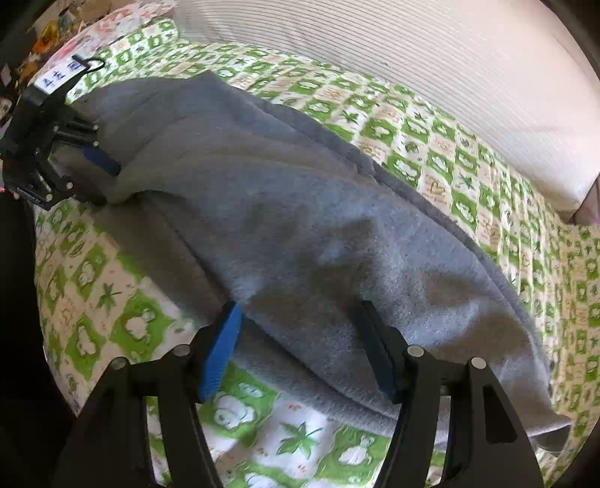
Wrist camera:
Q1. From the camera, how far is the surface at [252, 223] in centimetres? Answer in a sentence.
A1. The depth of the surface at [252, 223] is 14.0 cm.

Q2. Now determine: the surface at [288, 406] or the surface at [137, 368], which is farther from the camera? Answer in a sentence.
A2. When the surface at [288, 406] and the surface at [137, 368] are compared by camera distance, the farther is the surface at [288, 406].

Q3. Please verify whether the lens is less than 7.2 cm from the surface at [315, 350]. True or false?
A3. false

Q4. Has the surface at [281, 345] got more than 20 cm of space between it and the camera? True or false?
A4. false

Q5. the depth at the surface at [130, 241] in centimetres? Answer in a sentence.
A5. The distance from the camera to the surface at [130, 241] is 14.6 cm.

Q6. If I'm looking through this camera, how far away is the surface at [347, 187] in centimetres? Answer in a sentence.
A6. Relative to the camera, the surface at [347, 187] sits at a depth of 14.6 cm.

